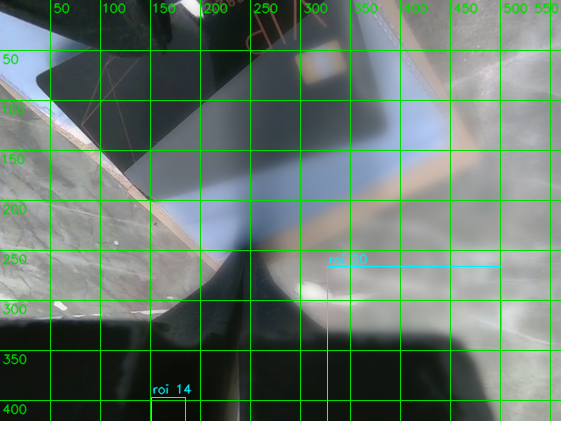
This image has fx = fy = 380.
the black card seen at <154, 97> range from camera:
11 cm.
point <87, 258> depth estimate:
16 cm.
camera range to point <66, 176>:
14 cm.
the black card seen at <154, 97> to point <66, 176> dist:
6 cm.
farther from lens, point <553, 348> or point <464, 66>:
Point <553, 348>.
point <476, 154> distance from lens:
12 cm.
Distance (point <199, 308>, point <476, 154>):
10 cm.
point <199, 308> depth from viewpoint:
8 cm.
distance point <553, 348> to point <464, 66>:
14 cm.
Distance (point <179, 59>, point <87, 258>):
10 cm.
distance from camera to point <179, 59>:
10 cm.
